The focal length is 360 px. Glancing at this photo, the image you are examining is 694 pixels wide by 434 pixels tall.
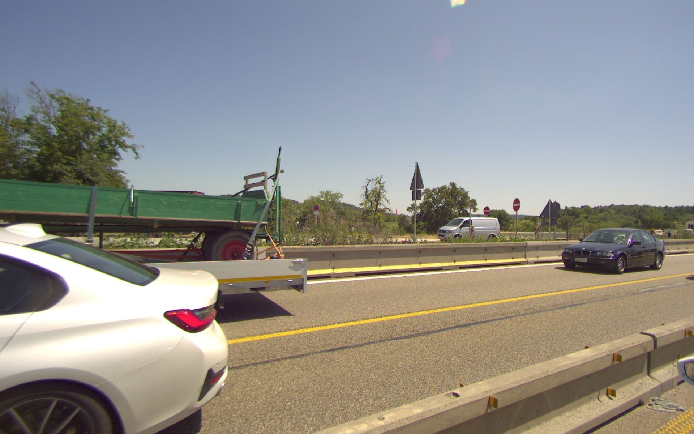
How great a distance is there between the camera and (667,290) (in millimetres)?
8004

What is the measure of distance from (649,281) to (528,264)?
3651mm

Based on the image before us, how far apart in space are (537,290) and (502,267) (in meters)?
3.93

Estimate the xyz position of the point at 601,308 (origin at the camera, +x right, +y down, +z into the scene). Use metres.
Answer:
(4.46, 1.51, 6.30)

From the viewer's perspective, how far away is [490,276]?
9706 mm

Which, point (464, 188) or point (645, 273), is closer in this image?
point (645, 273)

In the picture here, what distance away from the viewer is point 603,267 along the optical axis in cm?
1196

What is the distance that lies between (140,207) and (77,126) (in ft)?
130

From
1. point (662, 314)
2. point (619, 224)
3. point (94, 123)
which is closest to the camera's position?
point (662, 314)

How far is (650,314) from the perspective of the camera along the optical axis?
5931 millimetres

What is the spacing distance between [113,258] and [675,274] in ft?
46.5

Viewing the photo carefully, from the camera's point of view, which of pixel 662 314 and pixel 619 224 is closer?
pixel 662 314

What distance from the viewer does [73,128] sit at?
114 ft

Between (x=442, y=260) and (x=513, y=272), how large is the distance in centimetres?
208

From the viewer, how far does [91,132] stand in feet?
120

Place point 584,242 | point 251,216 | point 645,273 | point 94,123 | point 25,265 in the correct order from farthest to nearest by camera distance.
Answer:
point 94,123
point 584,242
point 645,273
point 251,216
point 25,265

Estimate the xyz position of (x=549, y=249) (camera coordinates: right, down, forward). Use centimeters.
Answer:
(817, 117, 1453)

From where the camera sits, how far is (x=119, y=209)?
4.61 m

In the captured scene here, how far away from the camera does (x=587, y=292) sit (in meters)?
7.78

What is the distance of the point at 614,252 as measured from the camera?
11.5 m

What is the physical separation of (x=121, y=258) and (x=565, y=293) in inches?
323

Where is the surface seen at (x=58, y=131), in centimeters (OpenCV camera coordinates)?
(-2731, -799, 3340)

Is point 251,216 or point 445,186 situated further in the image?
point 445,186
